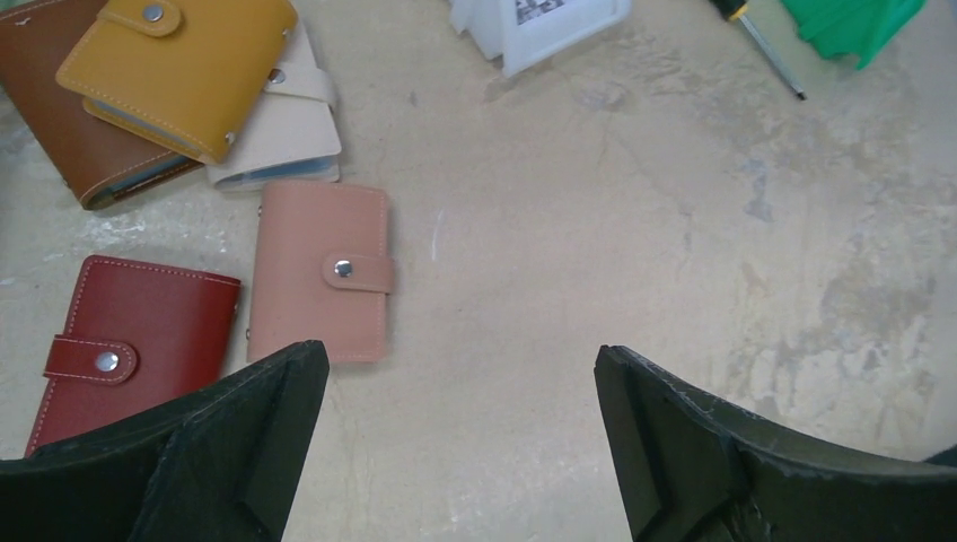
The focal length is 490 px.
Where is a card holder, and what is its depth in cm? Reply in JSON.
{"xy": [324, 276], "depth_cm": 27.5}
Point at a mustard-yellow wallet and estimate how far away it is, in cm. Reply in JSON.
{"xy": [167, 67], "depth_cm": 24.5}
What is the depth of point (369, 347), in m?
0.283
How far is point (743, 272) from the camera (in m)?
0.399
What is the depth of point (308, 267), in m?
0.277
